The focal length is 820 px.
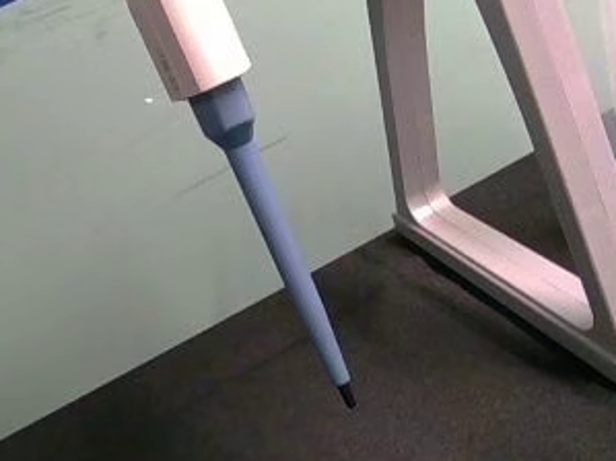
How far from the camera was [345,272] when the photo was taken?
44.3 centimetres

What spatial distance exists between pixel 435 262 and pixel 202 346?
126 millimetres

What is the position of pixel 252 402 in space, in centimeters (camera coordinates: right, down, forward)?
(-2.6, 7.8, 37.3)

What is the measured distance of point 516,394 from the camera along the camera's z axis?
1.100ft

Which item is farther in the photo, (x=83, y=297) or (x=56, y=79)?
(x=83, y=297)

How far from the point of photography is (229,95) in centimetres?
22.8

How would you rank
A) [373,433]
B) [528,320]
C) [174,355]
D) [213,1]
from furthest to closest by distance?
1. [174,355]
2. [528,320]
3. [373,433]
4. [213,1]

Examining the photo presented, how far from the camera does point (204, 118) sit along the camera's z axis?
23.0cm

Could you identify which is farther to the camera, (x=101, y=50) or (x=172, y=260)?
(x=172, y=260)

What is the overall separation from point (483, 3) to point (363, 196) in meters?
0.552

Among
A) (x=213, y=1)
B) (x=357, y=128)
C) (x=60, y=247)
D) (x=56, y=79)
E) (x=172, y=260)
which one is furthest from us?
(x=357, y=128)

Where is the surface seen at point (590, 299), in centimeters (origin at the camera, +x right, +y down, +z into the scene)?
(10.2, 2.5, 31.7)

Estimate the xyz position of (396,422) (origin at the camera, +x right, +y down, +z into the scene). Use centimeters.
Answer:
(3.5, 7.8, 33.9)

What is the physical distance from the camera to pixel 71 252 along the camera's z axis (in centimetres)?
69.6

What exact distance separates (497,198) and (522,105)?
0.588ft

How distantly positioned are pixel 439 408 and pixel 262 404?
0.260 ft

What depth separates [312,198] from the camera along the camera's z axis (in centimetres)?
80.4

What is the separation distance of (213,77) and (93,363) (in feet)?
1.882

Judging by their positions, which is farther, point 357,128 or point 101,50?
point 357,128

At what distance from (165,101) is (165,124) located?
0.79 inches

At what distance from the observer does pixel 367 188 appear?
0.829 meters

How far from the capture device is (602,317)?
316 mm

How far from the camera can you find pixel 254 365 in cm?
39.6
